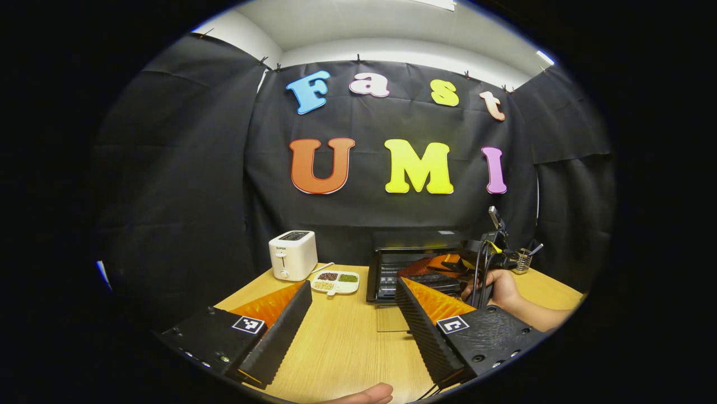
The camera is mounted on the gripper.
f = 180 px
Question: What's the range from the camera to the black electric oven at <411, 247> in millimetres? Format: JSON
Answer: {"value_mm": 399}

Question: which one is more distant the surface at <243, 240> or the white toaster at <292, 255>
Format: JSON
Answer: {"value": "surface at <243, 240>"}

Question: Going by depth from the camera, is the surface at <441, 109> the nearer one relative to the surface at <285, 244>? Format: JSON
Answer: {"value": false}

